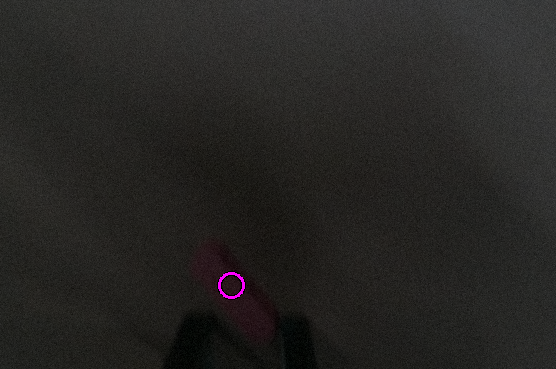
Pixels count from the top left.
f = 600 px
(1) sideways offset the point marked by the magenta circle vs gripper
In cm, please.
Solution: Left by 0.3 centimeters.
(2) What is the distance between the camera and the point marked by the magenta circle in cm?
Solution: 14.9 centimeters.
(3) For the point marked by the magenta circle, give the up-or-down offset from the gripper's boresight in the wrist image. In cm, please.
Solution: Up by 2.4 centimeters.
